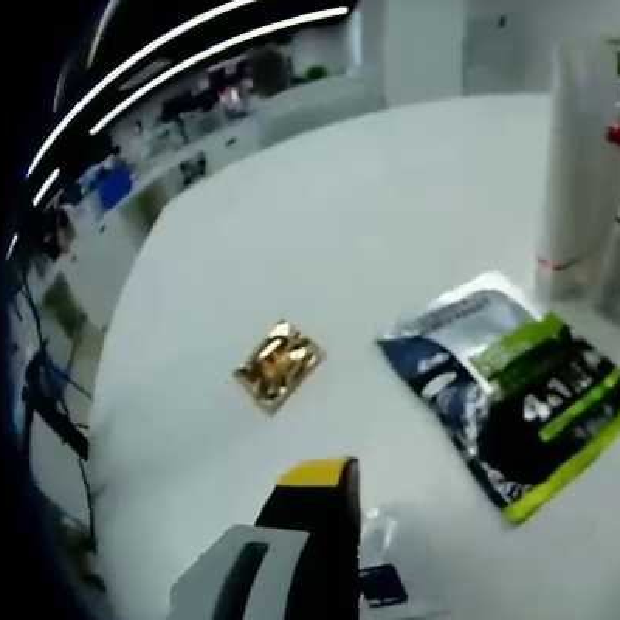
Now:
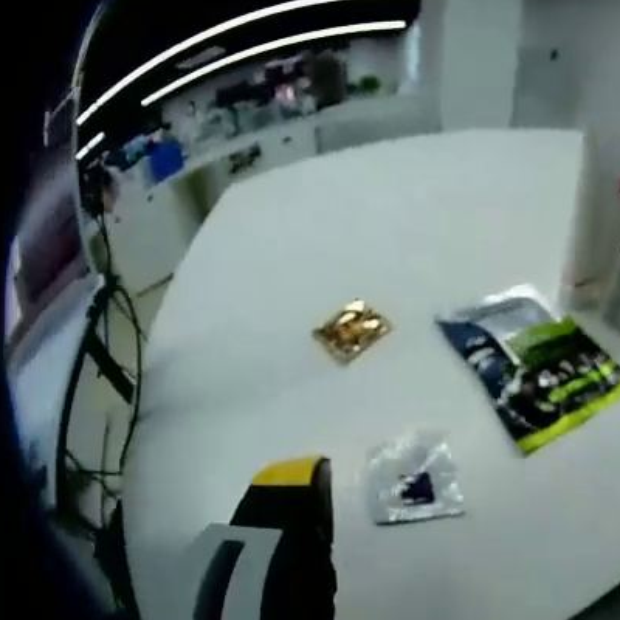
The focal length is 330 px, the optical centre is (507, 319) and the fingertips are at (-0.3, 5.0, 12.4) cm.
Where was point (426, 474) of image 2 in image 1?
[390, 567]
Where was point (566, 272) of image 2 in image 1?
[543, 250]
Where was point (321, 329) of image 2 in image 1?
[243, 368]
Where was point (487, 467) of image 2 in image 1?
[466, 548]
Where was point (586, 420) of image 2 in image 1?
[592, 462]
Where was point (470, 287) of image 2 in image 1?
[420, 289]
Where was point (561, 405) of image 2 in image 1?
[558, 444]
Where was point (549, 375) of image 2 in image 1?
[536, 403]
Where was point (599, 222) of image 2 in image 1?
[583, 183]
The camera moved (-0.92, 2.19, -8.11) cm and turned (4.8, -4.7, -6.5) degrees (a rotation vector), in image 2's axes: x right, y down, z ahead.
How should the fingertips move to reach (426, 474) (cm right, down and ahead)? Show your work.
In image 1: (390, 567)
Lens distortion: too large to triangulate
Depth ≈ 19.8 cm
Right of the camera ≈ -5.4 cm
Down from the camera ≈ 10.4 cm
From the fingertips = (right, down, depth) − fingertips = (-5.4, 10.4, 19.8) − (-0.3, 5.0, 12.4) = (-5.1, 5.4, 7.4) cm
Between the fingers? no
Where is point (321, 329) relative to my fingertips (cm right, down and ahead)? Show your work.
In image 1: (243, 368)
Lens distortion: too large to triangulate
Depth ≈ 28.7 cm
Right of the camera ≈ -18.3 cm
Down from the camera ≈ 1.0 cm
From the fingertips = (right, down, depth) − fingertips = (-18.3, 1.0, 28.7) − (-0.3, 5.0, 12.4) = (-18.0, -4.0, 16.3) cm
Between the fingers? no
